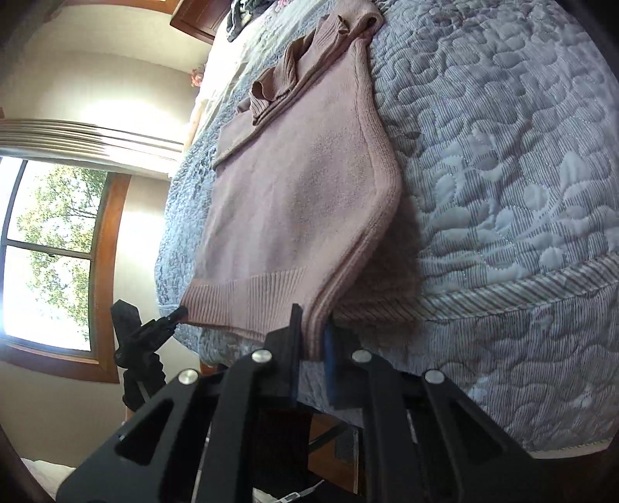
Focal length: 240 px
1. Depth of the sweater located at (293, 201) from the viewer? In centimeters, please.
26.5 cm
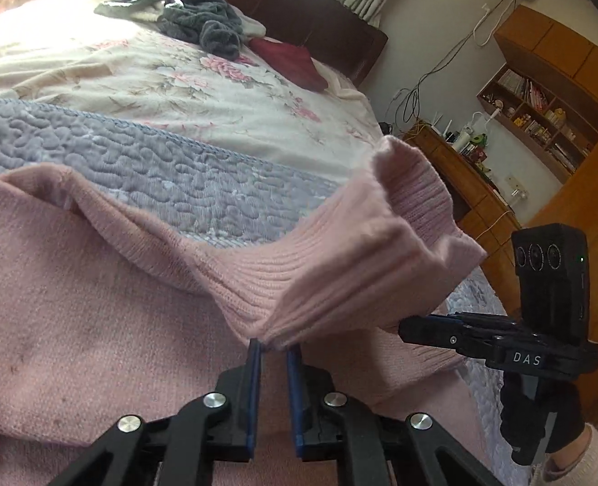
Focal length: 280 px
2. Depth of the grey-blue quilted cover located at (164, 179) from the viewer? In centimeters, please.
26.4 cm
